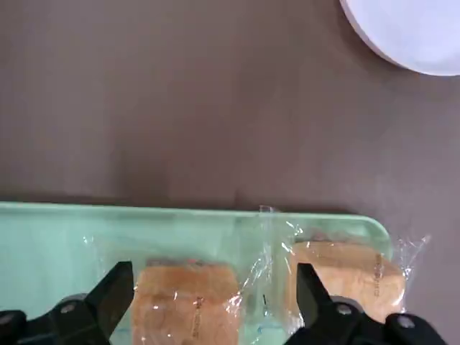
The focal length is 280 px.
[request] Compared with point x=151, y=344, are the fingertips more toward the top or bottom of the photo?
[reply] top
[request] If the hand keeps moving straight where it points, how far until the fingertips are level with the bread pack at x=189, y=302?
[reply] 0.6in
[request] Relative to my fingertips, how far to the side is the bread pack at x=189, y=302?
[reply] left by 0.7in
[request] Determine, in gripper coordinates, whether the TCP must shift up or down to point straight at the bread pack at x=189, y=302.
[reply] down
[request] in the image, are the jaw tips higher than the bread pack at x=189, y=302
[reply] yes
